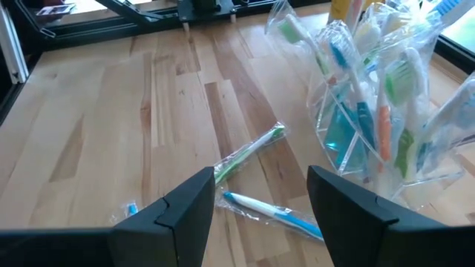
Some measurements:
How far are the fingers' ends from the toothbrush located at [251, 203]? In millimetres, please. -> Approx. 156 millimetres.
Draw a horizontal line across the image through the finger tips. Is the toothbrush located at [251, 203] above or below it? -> Below.
